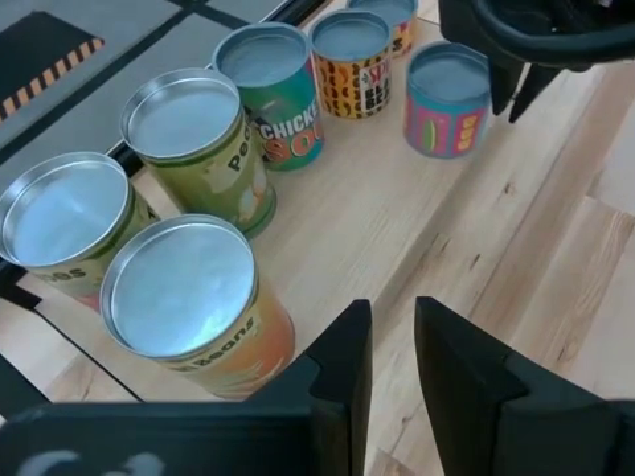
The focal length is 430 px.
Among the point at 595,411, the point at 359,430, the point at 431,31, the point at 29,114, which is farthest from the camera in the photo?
the point at 29,114

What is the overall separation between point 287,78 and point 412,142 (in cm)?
11.1

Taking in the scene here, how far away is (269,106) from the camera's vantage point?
0.939 ft

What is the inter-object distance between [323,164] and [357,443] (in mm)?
287

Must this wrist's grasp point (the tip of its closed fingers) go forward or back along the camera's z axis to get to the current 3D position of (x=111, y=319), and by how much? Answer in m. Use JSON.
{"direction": "forward", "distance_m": 0.079}

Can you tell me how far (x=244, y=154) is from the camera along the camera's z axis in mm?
258

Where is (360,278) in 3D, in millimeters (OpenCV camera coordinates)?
(29, 27, 286)

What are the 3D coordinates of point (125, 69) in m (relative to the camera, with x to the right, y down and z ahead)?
(-0.834, -0.735, 1.935)

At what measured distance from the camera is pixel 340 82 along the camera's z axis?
0.331 meters

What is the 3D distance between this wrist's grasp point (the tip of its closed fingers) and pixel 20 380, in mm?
118

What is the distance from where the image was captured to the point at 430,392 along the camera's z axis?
0.287 feet

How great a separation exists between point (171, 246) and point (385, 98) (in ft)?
0.755

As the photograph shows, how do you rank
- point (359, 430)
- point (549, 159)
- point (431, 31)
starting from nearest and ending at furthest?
1. point (359, 430)
2. point (549, 159)
3. point (431, 31)

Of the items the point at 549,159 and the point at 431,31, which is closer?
the point at 549,159

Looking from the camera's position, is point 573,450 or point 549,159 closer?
point 573,450

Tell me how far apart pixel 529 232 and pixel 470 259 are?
0.057 meters

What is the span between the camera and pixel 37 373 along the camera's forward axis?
0.334 meters

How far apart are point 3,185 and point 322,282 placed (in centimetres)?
181.2

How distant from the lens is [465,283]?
12.68 inches

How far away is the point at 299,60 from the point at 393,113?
0.350ft

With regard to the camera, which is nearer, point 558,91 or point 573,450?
point 573,450

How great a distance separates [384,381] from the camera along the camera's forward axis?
295 mm

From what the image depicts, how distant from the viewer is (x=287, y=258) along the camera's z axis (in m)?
0.300

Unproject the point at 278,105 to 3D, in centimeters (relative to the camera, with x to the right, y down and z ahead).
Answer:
(-2.5, -8.8, 28.7)

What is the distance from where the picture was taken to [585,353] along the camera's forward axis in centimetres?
28.5

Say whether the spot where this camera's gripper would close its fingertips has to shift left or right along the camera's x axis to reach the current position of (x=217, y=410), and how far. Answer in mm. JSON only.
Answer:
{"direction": "left", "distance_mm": 27}

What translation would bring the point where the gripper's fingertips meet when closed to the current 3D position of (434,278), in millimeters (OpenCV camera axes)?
(72, 11, 219)
